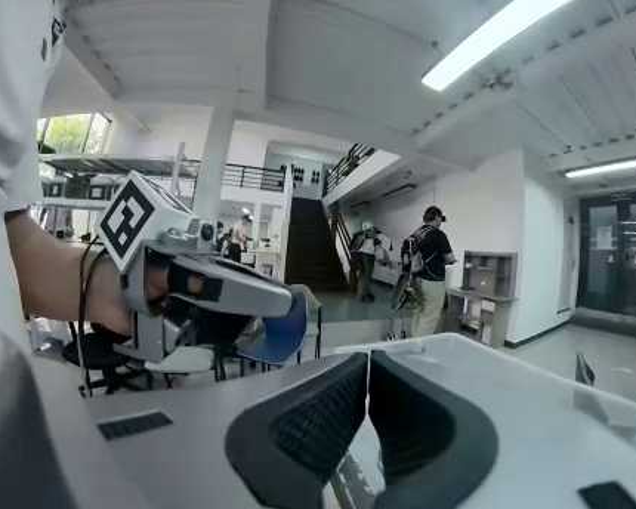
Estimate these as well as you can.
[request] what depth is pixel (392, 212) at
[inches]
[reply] 216.6 in
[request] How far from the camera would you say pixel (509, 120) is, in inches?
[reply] 67.5 in
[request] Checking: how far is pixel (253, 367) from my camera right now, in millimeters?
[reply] 2156 mm
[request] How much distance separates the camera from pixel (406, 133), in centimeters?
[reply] 268.6 cm
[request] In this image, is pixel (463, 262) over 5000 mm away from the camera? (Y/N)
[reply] N
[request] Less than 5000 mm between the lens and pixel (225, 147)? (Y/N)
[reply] Y
